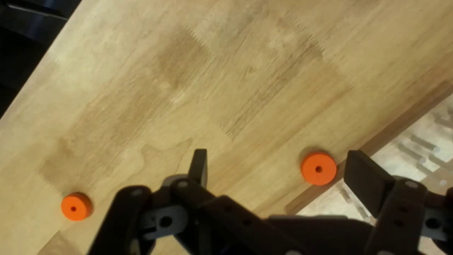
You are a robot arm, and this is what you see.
- distance camera the darker orange disc located at (318, 165)
Answer in a sentence.
- The distance from the camera to the darker orange disc located at (318, 165) is 0.282 m.
- Estimate the darker orange disc located at (318, 165)'s real width, not how big it looks in the image. Answer in a sentence.
- The true width of the darker orange disc located at (318, 165) is 0.037 m.
